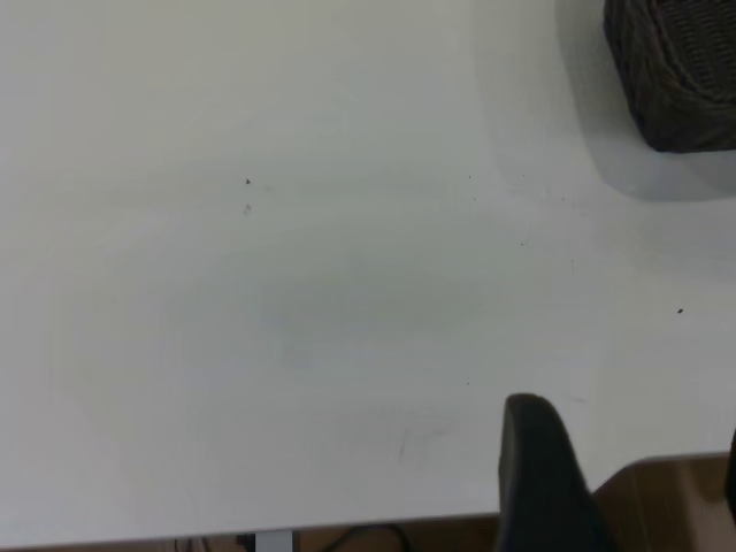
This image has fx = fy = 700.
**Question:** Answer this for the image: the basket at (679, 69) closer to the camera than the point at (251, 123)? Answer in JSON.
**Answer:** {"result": true}

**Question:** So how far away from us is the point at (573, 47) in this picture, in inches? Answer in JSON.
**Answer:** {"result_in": 21.1}

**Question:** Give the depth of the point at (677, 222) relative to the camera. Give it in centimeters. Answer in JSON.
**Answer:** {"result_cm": 47.4}

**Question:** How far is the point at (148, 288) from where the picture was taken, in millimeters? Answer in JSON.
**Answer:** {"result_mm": 458}

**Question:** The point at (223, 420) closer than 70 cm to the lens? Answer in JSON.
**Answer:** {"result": true}

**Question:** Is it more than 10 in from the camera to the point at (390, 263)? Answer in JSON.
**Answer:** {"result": true}

